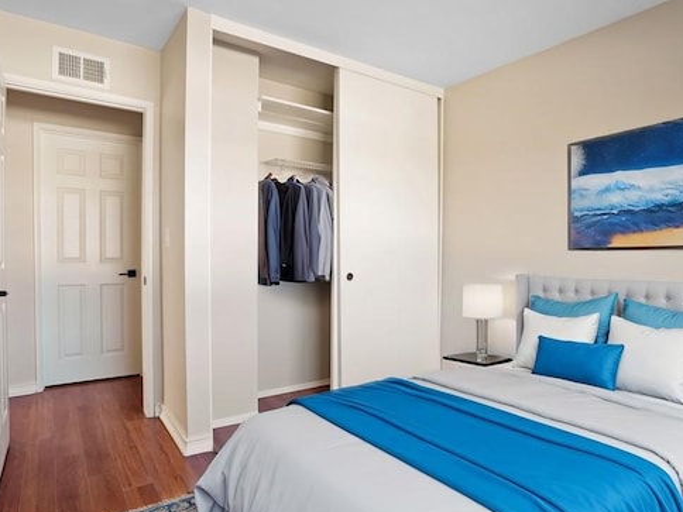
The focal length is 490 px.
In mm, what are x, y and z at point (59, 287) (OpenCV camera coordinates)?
(-2311, 252, 4179)

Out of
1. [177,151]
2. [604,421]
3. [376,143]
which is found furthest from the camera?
[376,143]

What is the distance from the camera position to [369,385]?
2.29 meters

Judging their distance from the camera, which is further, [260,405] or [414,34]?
[260,405]

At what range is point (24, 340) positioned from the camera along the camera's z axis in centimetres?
401

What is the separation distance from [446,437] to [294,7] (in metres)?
2.40

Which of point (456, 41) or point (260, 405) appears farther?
point (260, 405)

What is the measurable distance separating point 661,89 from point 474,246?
1.60m

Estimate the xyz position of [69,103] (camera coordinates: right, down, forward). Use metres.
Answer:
(-2.20, -1.24, 4.08)

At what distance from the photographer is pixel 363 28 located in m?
2.98

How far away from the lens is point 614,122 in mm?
2770

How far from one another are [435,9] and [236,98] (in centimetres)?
137

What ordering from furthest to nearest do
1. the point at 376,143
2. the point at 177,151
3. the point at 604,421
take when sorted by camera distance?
the point at 376,143, the point at 177,151, the point at 604,421

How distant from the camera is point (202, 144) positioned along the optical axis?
2825mm

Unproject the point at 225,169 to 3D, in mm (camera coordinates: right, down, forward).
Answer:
(-747, -559, 3188)

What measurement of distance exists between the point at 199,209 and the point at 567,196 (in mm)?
2269

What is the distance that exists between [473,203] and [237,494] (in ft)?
8.85

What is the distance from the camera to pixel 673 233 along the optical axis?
248 centimetres

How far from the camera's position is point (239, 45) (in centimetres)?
319

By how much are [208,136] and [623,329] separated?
2468 millimetres

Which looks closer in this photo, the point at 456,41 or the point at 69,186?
the point at 456,41

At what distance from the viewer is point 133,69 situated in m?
3.25

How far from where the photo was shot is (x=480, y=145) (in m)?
3.66
